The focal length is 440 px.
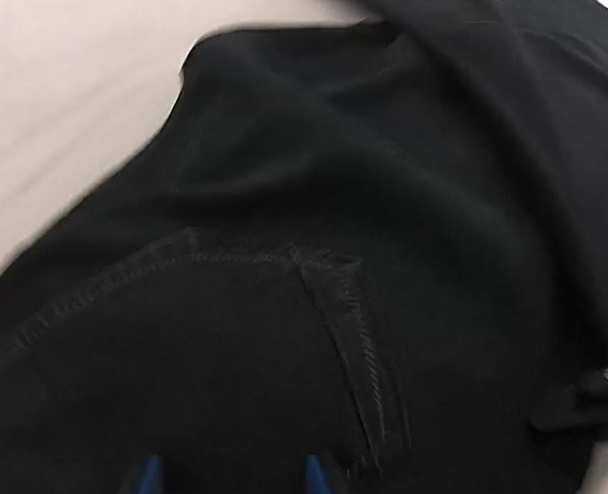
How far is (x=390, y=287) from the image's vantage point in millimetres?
175

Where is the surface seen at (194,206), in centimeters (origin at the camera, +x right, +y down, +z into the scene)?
(-4.8, -1.9, 19.4)

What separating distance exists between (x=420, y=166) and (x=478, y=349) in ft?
0.285

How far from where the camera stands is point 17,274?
0.180 m

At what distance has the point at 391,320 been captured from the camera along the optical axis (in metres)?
0.166

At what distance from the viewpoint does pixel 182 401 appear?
147 millimetres

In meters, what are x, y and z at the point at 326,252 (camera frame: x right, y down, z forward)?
(0.009, 0.002, 0.183)

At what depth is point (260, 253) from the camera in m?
0.182

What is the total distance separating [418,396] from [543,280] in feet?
0.270

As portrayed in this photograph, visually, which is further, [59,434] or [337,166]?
[337,166]

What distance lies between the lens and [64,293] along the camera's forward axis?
6.73 inches

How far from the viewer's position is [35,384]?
14.8cm

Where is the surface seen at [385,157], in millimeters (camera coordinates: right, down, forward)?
(37, -41, 198)

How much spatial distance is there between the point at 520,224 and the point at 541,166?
0.035m

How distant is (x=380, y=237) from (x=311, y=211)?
3.1 centimetres

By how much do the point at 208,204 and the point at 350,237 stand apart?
6.3 centimetres

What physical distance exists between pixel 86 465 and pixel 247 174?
140 millimetres

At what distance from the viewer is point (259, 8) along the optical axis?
31.6 centimetres

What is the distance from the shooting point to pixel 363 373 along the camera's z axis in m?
0.153

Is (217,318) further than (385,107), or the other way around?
(385,107)

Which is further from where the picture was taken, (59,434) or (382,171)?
(382,171)
